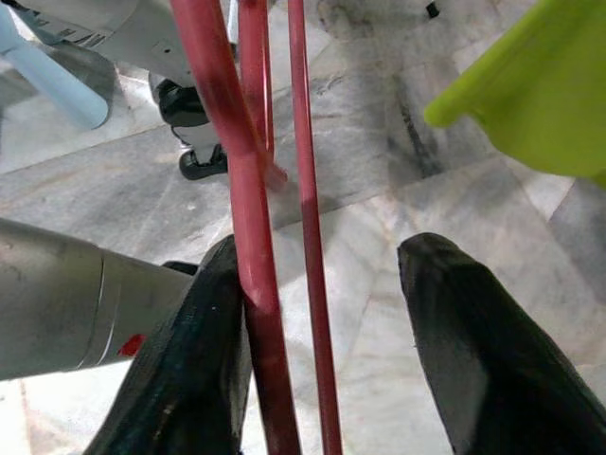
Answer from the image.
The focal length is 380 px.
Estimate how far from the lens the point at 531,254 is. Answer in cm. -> 76.1 cm
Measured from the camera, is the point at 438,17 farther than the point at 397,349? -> yes
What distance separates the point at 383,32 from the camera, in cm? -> 84.4 cm
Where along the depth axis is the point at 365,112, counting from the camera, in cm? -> 80.3 cm
